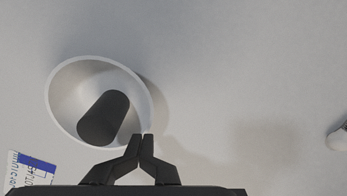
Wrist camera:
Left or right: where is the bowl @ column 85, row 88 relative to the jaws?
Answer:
left
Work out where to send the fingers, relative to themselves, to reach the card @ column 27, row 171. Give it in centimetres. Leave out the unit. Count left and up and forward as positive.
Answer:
15.3, -7.8, 4.0
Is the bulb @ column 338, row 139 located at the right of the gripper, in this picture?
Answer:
yes
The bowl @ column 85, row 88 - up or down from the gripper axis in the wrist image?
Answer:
up
